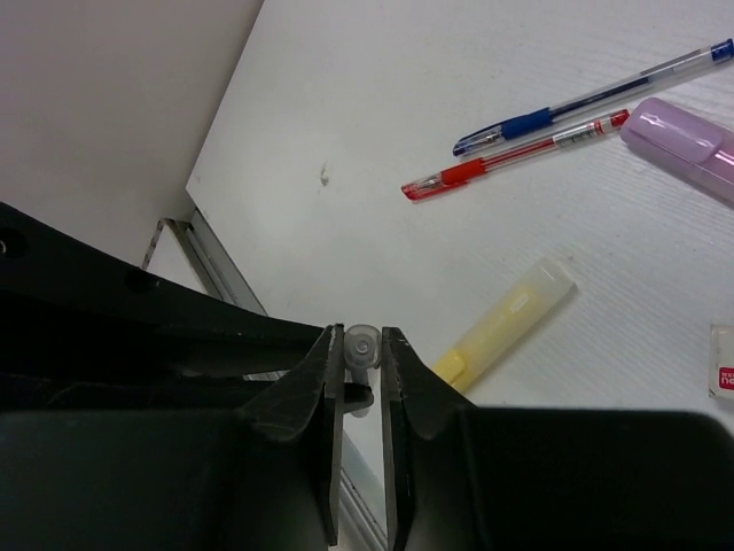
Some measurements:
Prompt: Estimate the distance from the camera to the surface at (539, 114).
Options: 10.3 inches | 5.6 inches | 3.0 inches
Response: 10.3 inches

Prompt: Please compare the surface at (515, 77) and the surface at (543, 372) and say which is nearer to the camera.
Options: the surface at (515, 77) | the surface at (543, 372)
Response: the surface at (543, 372)

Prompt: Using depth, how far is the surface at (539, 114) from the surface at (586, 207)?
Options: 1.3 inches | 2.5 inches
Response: 2.5 inches

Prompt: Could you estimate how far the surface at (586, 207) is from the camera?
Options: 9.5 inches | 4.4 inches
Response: 9.5 inches

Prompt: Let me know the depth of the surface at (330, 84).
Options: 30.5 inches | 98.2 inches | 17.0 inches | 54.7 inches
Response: 17.0 inches

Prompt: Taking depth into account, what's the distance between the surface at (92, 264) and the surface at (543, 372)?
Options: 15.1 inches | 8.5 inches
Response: 8.5 inches

